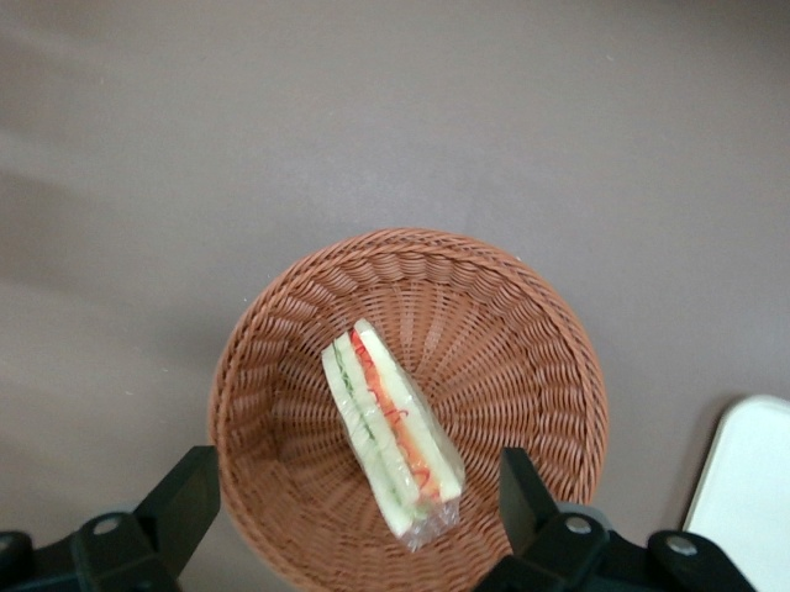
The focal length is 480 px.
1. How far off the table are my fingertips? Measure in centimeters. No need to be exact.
24 cm
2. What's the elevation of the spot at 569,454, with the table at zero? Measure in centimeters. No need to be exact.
4 cm
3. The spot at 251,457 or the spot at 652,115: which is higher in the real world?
The spot at 251,457
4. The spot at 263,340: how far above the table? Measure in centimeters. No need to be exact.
4 cm
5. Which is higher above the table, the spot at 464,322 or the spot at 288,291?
The spot at 288,291
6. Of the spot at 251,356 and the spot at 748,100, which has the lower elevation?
The spot at 748,100
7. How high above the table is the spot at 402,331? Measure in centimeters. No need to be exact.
2 cm
